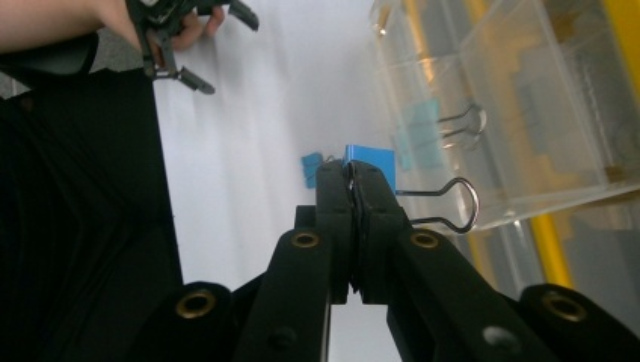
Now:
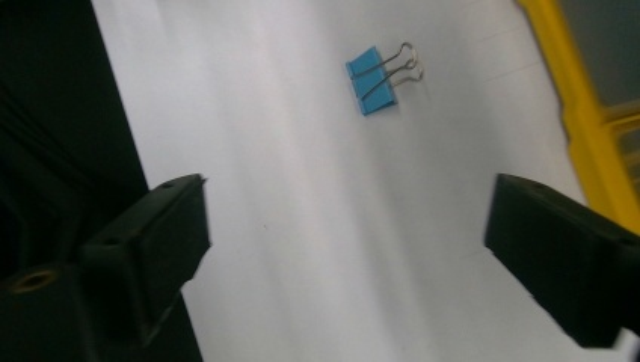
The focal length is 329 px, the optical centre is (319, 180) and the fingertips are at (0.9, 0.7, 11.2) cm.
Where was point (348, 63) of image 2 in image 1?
[303, 157]
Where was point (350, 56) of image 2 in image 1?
[304, 153]
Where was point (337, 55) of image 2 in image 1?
[297, 151]
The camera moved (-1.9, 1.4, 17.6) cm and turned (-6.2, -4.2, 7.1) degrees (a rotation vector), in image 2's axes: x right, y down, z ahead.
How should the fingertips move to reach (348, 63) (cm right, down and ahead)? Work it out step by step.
Match in image 1: (303, 157)
Lens distortion: small
With the camera's turn undone = (303, 157) rotated by (6.2, 4.2, -7.1) degrees = (322, 122)
Shift in y = 122 - 63 = 59 px
Pixels from centre = 122 - 180 = -58 px
Depth = (focal length × move down - pixels from centre × move ahead) / shift = (329 × 1.4 - (-58) × 17.6) / 59 = (460.6 - (-1020.8)) / 59 = 1481.4 / 59 = 25.1 cm
Right of the camera = (x - centre x) × depth / focal length = (348 - 319) × 25.1 / 329 = 2.2 cm
Down from the camera = (y - centre y) × depth / focal length = (63 - 180) × 25.1 / 329 = -8.9 cm
From the fingertips = (right, down, depth) - fingertips = (2.2, -8.9, 25.1) - (0.9, 0.7, 11.2) = (1.3, -9.6, 13.9) cm
Between the fingers? no
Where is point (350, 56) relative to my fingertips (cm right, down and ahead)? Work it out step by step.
Match in image 1: (304, 153)
Lens distortion: small
With the camera's turn undone = (304, 153) rotated by (6.2, 4.2, -7.1) degrees = (323, 117)
Shift in y = 117 - 56 = 61 px
Pixels from centre = 117 - 180 = -63 px
Depth = (focal length × move down - pixels from centre × move ahead) / shift = (329 × 1.4 - (-63) × 17.6) / 61 = (460.6 - (-1108.8)) / 61 = 1569.4 / 61 = 25.7 cm
Right of the camera = (x - centre x) × depth / focal length = (350 - 319) × 25.7 / 329 = 2.4 cm
Down from the camera = (y - centre y) × depth / focal length = (56 - 180) × 25.7 / 329 = -9.7 cm
From the fingertips = (right, down, depth) - fingertips = (2.4, -9.7, 25.7) - (0.9, 0.7, 11.2) = (1.5, -10.4, 14.5) cm
Between the fingers? no
